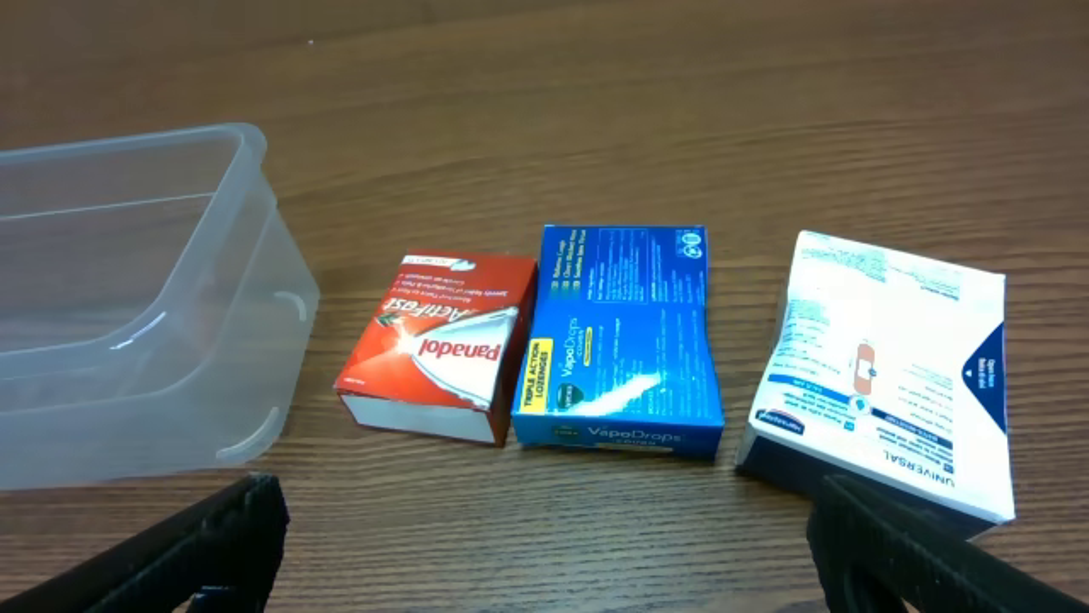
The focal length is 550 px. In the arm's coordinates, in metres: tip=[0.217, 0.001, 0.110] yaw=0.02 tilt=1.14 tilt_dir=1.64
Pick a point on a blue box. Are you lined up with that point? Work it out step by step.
Blue box: at (620, 341)
Going straight down, the gripper lands: below the picture
Gap right in the picture: about 0.023 m
Gap up in the picture: about 0.103 m
Picture right, in the arm's axes = (cos(yaw), sin(yaw)) = (cos(0.02), sin(0.02)) = (1.000, 0.020)
Picture up, in the arm's axes = (-sin(yaw), cos(yaw)) = (-0.020, 1.000)
Move = gap right * picture right + gap up * picture up = 0.023 * (1.000, 0.020) + 0.103 * (-0.020, 1.000) = (0.021, 0.103) m
New position = tip + move = (0.217, 0.001) + (0.021, 0.103) = (0.238, 0.104) m
Length of the move = sqrt(0.021^2 + 0.103^2) = 0.105 m
Lined up (within 0.02 m)? 0.105 >= 0.02, so no
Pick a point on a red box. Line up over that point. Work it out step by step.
Red box: at (439, 346)
Going straight down, the gripper lands: below the picture
Gap right in the picture: about -0.053 m
Gap up in the picture: about 0.105 m
Picture right, in the arm's axes = (cos(yaw), sin(yaw)) = (cos(0.02), sin(0.02)) = (1.000, 0.020)
Picture up, in the arm's axes = (-sin(yaw), cos(yaw)) = (-0.020, 1.000)
Move = gap right * picture right + gap up * picture up = -0.053 * (1.000, 0.020) + 0.105 * (-0.020, 1.000) = (-0.055, 0.104) m
New position = tip + move = (0.217, 0.001) + (-0.055, 0.104) = (0.162, 0.105) m
Length of the move = sqrt((-0.055)^2 + 0.104^2) = 0.118 m
Lined up already (within 0.02 m)? 0.118 >= 0.02, so no
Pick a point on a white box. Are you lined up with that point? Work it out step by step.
White box: at (890, 375)
Going straight down, the gripper lands: below the picture
Gap right in the picture: about 0.118 m
Gap up in the picture: about 0.075 m
Picture right, in the arm's axes = (cos(yaw), sin(yaw)) = (cos(0.02), sin(0.02)) = (1.000, 0.020)
Picture up, in the arm's axes = (-sin(yaw), cos(yaw)) = (-0.020, 1.000)
Move = gap right * picture right + gap up * picture up = 0.118 * (1.000, 0.020) + 0.075 * (-0.020, 1.000) = (0.116, 0.077) m
New position = tip + move = (0.217, 0.001) + (0.116, 0.077) = (0.333, 0.078) m
Length of the move = sqrt(0.116^2 + 0.077^2) = 0.139 m
Lined up (within 0.02 m)? 0.139 >= 0.02, so no
